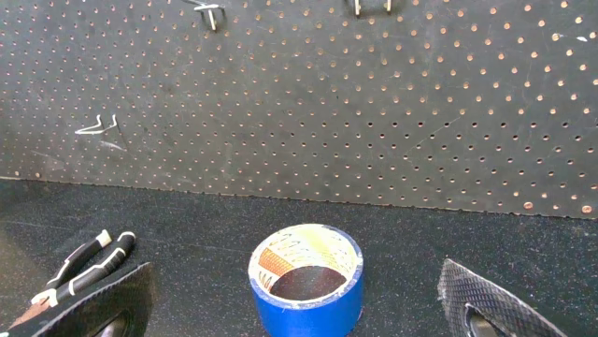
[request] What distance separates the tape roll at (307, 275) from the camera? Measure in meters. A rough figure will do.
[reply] 0.31m.
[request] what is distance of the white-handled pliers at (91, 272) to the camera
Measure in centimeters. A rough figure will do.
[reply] 32cm.
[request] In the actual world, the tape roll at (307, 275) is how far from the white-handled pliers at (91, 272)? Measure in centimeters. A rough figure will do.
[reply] 23cm.
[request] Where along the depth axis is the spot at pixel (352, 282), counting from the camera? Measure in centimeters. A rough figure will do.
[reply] 22cm.
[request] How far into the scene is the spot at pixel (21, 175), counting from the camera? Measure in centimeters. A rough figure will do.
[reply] 57cm.
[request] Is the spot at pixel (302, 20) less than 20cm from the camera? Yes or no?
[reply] No.
